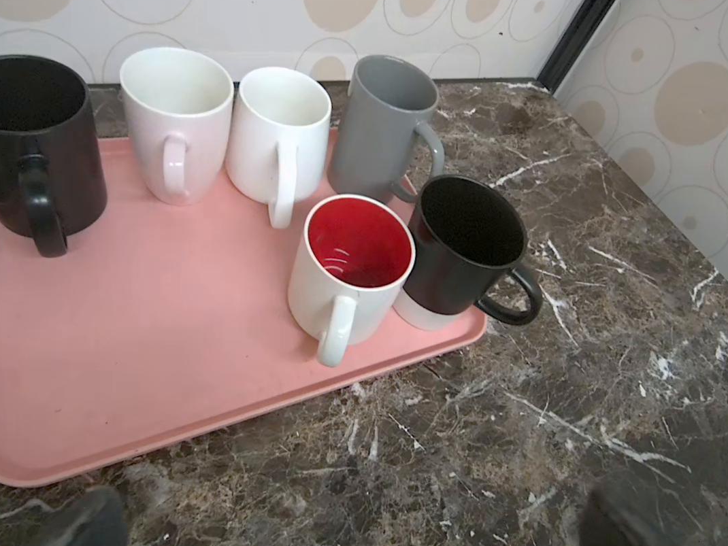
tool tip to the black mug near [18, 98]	37.4 centimeters
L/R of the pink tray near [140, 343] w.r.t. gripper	Left
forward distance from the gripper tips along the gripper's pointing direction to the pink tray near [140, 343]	20.6 centimeters
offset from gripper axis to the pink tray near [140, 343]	14.6 centimeters to the left, 11.1 centimeters down
